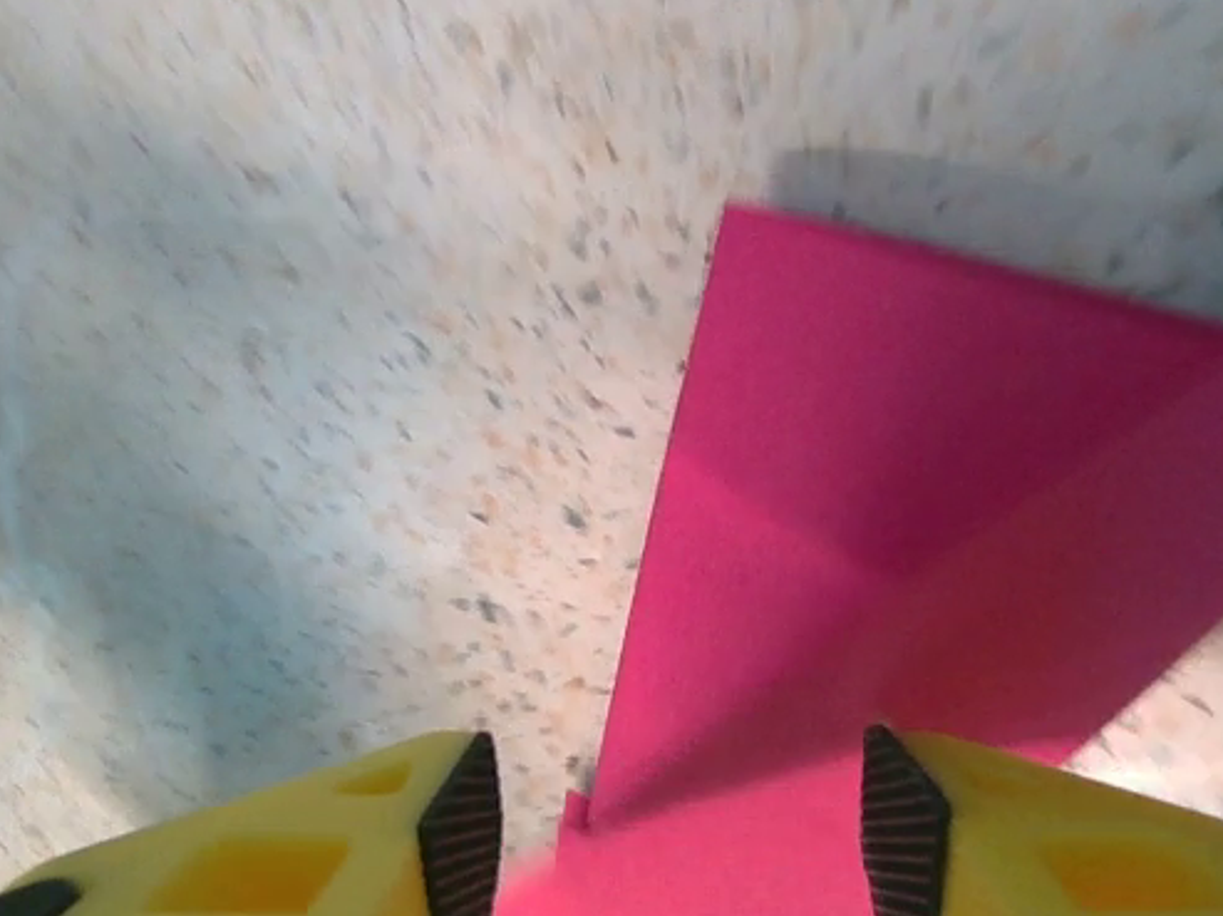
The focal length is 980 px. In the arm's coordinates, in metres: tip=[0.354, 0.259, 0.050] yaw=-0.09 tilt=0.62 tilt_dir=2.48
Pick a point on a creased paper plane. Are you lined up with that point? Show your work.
Creased paper plane: pixel (938, 485)
Spot straight below the gripper: (842, 645)
Offset right in the picture ≈ 0.013 m
Offset up in the picture ≈ 0.022 m
Picture right, in the arm's axes = (cos(yaw), sin(yaw)) = (cos(-0.09), sin(-0.09)) = (0.996, -0.090)
Picture up, in the arm's axes = (-sin(yaw), cos(yaw)) = (0.090, 0.996)
Move = offset right · picture right + offset up · picture up = 0.013 · (0.996, -0.090) + 0.022 · (0.090, 0.996) = (0.015, 0.021) m
Goal = tip + move = (0.354, 0.259) + (0.015, 0.021) = (0.369, 0.280) m
Length of the move = √(0.015² + 0.021²) = 0.026 m
Lined up (within 0.02 m)? 0.026 ≥ 0.02, so no
